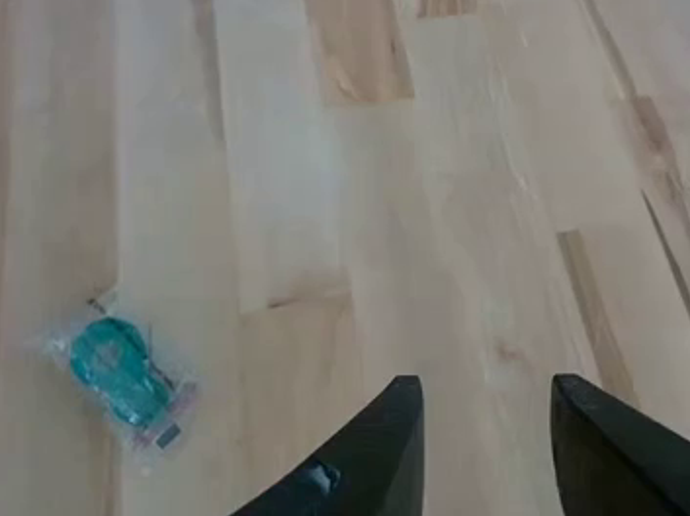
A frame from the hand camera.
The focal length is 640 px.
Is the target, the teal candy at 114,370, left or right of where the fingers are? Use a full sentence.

Compared with the jaws, the teal candy at 114,370 is off to the left.

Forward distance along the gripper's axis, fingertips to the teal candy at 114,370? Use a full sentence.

In the pointing direction, the distance still to close between the jaws and the teal candy at 114,370 is 105 mm.

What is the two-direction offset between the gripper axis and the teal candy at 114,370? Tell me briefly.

Go 127 mm to the left and 46 mm down.

